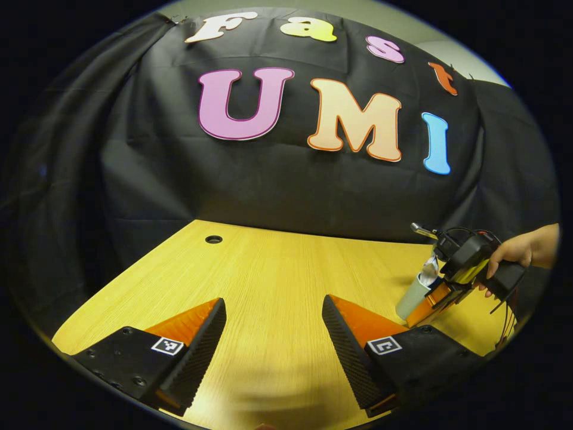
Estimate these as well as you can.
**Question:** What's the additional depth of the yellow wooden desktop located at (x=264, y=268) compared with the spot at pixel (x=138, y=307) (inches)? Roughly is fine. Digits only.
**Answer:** 9

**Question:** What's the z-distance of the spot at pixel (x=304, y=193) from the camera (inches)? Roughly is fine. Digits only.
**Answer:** 24

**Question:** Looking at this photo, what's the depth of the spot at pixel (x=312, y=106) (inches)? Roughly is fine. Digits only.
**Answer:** 20

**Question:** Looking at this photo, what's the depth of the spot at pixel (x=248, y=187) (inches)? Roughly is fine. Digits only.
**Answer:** 24

